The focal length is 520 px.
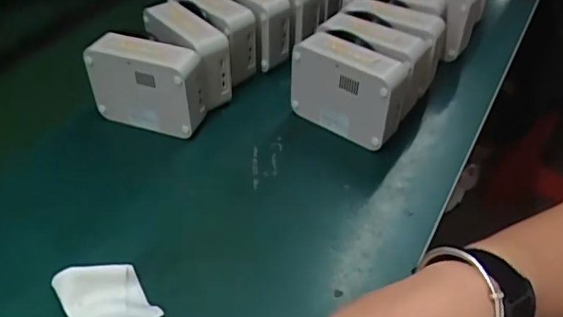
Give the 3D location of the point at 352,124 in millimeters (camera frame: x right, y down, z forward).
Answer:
(78, -37, 573)

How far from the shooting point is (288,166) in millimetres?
578

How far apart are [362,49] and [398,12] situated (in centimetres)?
10.3

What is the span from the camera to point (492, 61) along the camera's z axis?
687 millimetres

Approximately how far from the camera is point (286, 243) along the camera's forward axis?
55.7 cm

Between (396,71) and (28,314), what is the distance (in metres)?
0.413

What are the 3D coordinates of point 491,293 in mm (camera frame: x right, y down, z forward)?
(115, 74, 286)

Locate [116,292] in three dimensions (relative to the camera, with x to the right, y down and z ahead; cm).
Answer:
(-14.2, 11.5, 44.8)

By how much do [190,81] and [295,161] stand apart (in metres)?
0.145

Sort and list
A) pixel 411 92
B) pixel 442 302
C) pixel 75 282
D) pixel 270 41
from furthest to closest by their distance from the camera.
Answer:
pixel 270 41 > pixel 411 92 > pixel 75 282 > pixel 442 302

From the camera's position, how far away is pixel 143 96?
0.586 m

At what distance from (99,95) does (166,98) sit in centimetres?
9.3

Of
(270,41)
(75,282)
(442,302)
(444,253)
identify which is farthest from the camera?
(270,41)

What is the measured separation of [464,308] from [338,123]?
0.336m

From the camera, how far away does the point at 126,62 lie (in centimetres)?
56.4

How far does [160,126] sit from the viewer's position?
0.606 meters

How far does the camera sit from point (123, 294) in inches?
17.65

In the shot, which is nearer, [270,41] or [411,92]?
[411,92]

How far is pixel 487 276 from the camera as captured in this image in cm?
29.3

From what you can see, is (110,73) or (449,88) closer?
(110,73)

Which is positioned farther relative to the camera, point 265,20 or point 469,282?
point 265,20

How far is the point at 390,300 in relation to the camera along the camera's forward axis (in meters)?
0.288

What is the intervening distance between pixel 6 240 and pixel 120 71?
212mm
